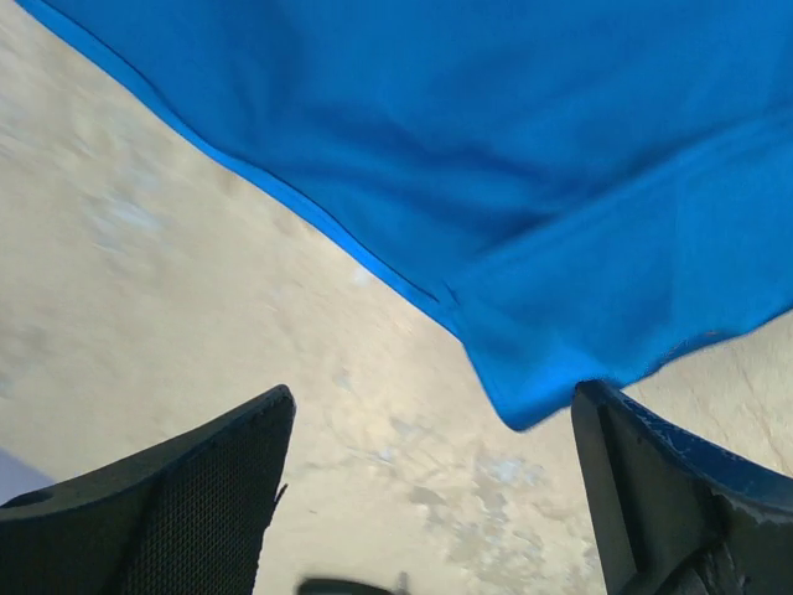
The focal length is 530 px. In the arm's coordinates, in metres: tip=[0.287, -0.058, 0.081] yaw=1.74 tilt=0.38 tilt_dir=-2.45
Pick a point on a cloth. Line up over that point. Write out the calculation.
Cloth: at (608, 172)
Spot straight below the gripper: (484, 281)
Gap right in the picture ≈ 0.042 m
Gap up in the picture ≈ 0.046 m
Picture right, in the arm's axes = (cos(yaw), sin(yaw)) = (cos(1.74), sin(1.74)) = (-0.168, 0.986)
Picture up, in the arm's axes = (-sin(yaw), cos(yaw)) = (-0.986, -0.168)
Move = gap right × picture right + gap up × picture up = 0.042 × (-0.168, 0.986) + 0.046 × (-0.986, -0.168) = (-0.052, 0.034) m
Target = tip + move = (0.287, -0.058) + (-0.052, 0.034) = (0.235, -0.024) m
Distance to move = √((-0.052)² + 0.034²) = 0.062 m
Lined up already (within 0.02 m)? 0.062 ≥ 0.02, so no
